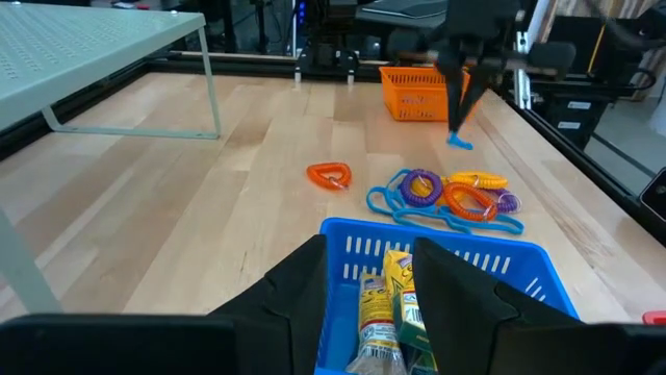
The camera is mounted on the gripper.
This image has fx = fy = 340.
need to line up on the orange tray at (x=417, y=89), how much each way
Use mm.
111 mm to the right, then 29 mm up

How should the TCP move, along its own three axes, to reach the blue tray at (x=514, y=260)? Use mm.
121 mm to the right, then 76 mm down, then 118 mm forward

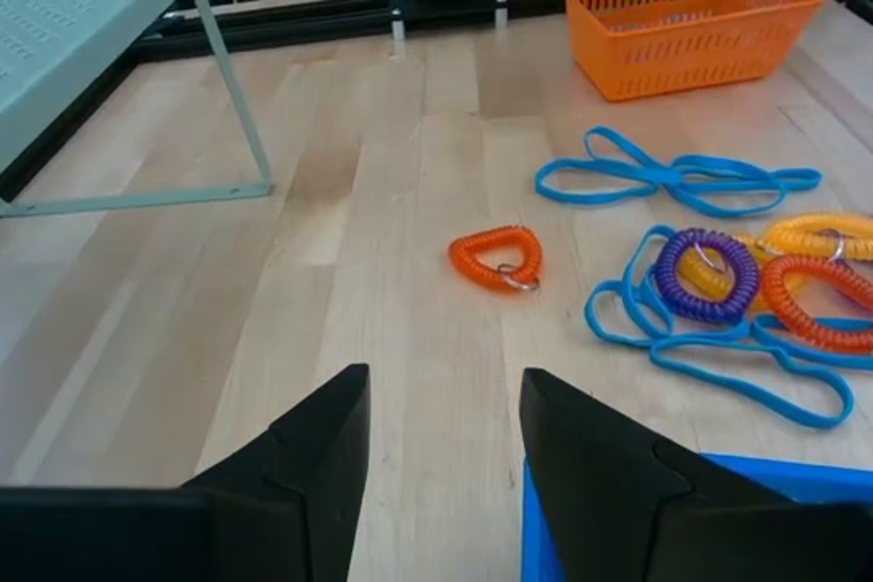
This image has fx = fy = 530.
need to line up on the orange tray at (x=655, y=47), how much each way
Use mm.
180 mm to the right, then 98 mm up

How should the TCP move, along its own three axes, to reach the blue tray at (x=813, y=484)? Use mm.
110 mm to the right, then 45 mm down, then 25 mm forward

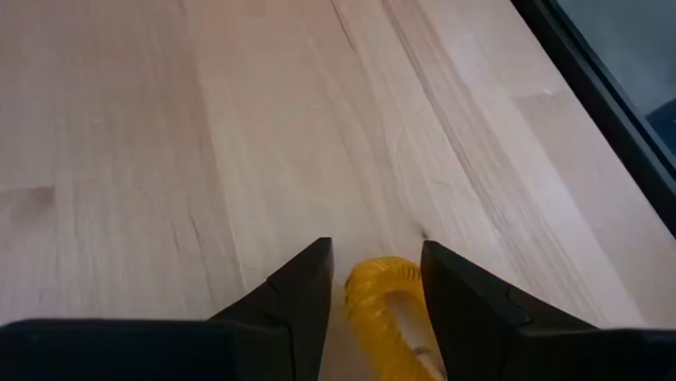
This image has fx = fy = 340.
need to line up on the yellow coil, how much each way
Use mm.
5 mm to the right, then 9 mm down

